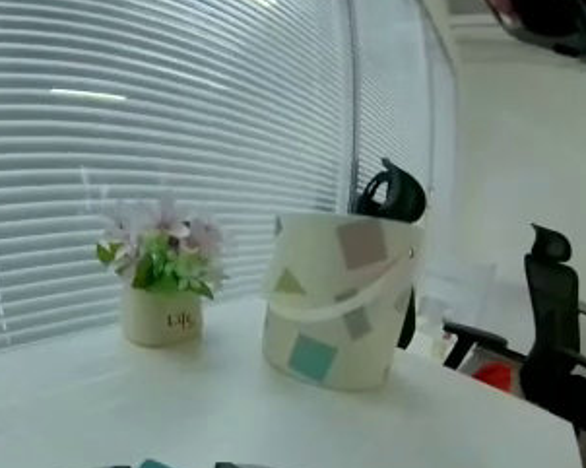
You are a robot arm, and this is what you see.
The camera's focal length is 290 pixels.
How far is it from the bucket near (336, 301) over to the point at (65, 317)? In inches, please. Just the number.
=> 14.5
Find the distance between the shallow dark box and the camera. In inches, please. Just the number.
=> no shallow dark box in view
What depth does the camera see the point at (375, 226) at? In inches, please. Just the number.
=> 12.1
